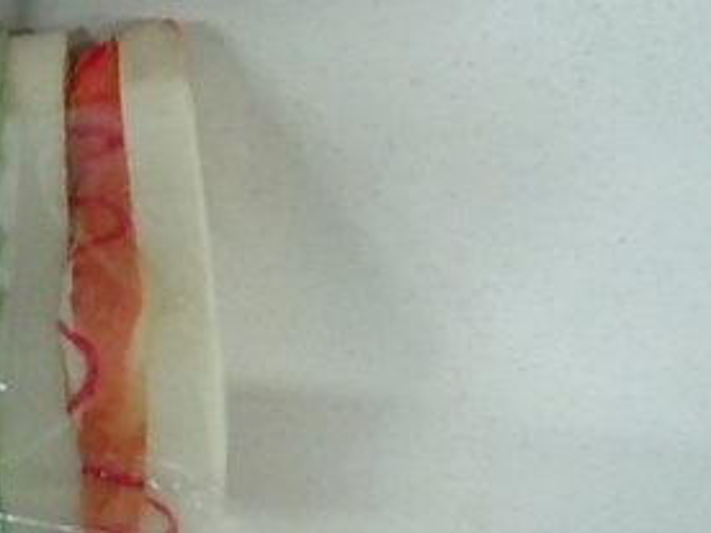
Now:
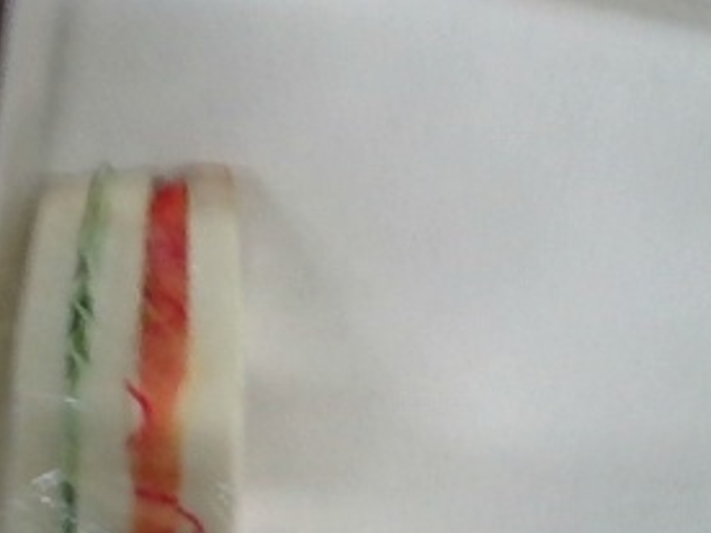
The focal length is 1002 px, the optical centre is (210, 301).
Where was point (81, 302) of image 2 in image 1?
moved
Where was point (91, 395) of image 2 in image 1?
moved
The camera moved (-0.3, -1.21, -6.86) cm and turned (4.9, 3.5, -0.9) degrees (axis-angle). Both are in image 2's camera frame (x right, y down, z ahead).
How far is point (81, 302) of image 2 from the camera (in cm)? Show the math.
In image 1: it moved, so can't triangulate
Depth by eye: about 21.6 cm
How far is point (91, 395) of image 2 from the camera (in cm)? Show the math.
In image 1: it moved, so can't triangulate
Depth by eye: about 20.4 cm
